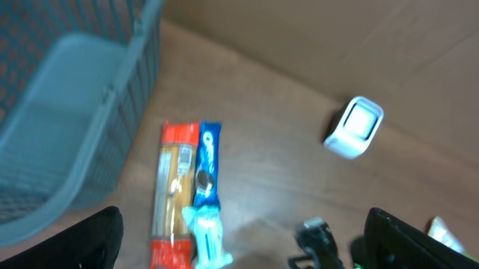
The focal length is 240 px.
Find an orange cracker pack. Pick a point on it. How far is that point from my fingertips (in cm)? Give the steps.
Where the fingertips would meet: pixel (238, 221), depth ≈ 9.5 cm
Orange cracker pack: pixel (180, 137), depth ≈ 50.7 cm
Ahead = object depth - fingertip depth = 50.7 - 9.5 = 41.2 cm
Right of the fingertips ≈ -12.4 cm
Down from the fingertips ≈ -2.9 cm
Total distance = sqrt(ahead^2 + right^2 + down^2) = sqrt(41.2^2 + (-12.4)^2 + (-2.9)^2) = 43.1 cm
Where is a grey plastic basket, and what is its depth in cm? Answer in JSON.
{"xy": [80, 44], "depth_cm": 56.4}
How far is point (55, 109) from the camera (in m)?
0.505
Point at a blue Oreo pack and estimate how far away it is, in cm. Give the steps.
Location: (210, 128)
Opposite edges: (206, 204), (208, 122)
Size in the image = sqrt((208 - 206)^2 + (204 - 122)^2) = 82 px
Physical size ≈ 17.8 cm
Distance from the camera = focal length * physical size / size in the image = 240 * 17.8 / 82 = 52.1 cm
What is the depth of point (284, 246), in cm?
52.5
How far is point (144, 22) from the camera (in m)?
0.302
